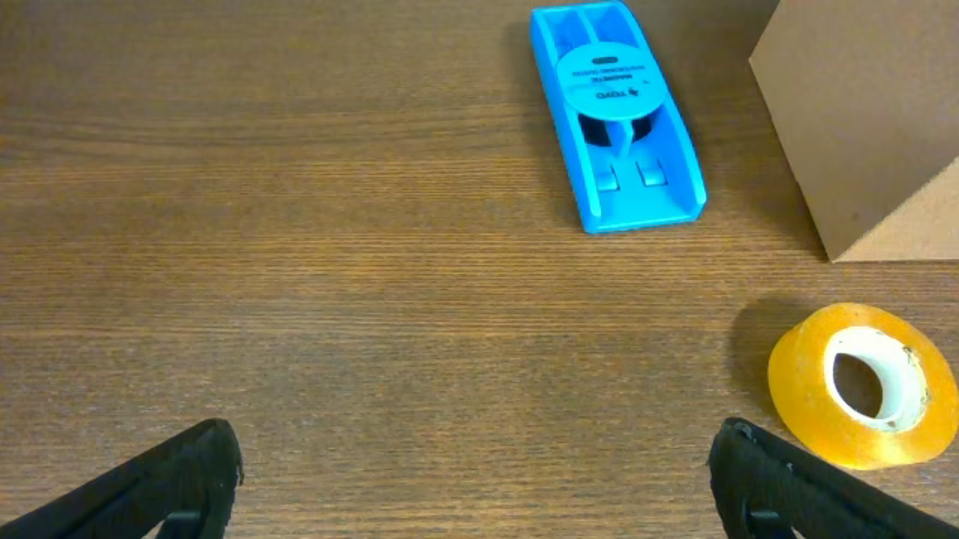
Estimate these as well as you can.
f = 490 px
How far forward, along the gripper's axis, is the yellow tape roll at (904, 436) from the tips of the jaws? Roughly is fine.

0.05 m

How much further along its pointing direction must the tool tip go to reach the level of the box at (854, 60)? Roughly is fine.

0.14 m

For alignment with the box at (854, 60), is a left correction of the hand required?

no

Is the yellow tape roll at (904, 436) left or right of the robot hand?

right

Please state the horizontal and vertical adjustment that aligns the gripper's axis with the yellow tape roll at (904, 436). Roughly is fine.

right by 0.14 m; down by 0.05 m

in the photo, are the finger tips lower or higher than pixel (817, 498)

higher

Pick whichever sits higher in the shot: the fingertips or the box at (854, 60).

the box at (854, 60)

